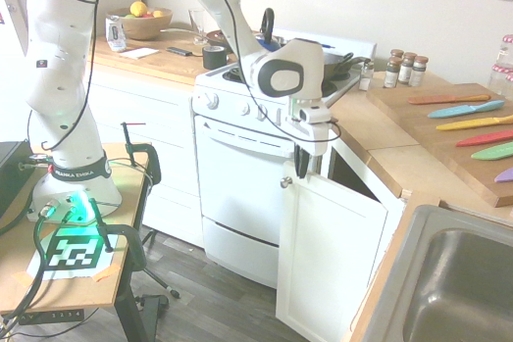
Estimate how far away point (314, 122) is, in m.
0.927
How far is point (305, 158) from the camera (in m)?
1.037
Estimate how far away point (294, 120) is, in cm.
98.1
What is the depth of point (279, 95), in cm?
89.1
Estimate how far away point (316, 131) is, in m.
0.922
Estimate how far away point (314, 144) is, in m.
0.932
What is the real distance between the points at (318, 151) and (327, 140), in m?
0.034
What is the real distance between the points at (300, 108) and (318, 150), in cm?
11.0
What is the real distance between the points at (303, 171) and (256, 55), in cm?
32.4
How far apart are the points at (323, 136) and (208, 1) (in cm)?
38.0
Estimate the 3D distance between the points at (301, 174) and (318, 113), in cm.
20.2
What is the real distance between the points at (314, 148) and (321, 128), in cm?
4.9
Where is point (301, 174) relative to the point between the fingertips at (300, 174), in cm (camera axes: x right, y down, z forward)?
0.2, 0.1, -1.0
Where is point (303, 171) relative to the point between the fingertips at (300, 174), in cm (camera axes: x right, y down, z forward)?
0.7, -0.7, -1.4
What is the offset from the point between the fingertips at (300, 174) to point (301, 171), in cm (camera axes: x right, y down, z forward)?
0.2, -0.9, -1.9
